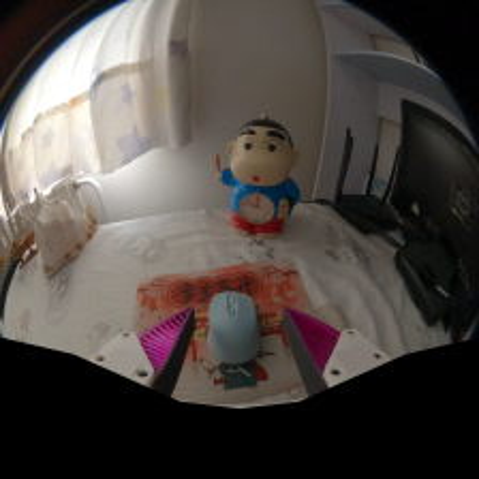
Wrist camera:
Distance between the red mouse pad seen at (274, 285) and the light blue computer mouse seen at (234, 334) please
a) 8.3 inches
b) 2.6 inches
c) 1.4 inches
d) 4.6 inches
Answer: d
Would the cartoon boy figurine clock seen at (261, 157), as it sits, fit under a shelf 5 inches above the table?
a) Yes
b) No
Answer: b
